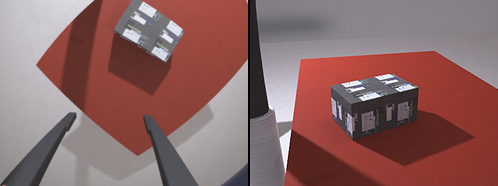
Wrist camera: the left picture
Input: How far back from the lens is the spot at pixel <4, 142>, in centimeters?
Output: about 149.9 cm
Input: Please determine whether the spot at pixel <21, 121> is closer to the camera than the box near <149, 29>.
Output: no
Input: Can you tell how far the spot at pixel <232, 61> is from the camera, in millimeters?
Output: about 430 mm
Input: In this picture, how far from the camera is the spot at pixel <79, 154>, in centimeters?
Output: about 156.9 cm
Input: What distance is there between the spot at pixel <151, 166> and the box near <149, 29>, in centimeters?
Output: about 192.4 cm
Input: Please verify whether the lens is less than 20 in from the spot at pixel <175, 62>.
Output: yes
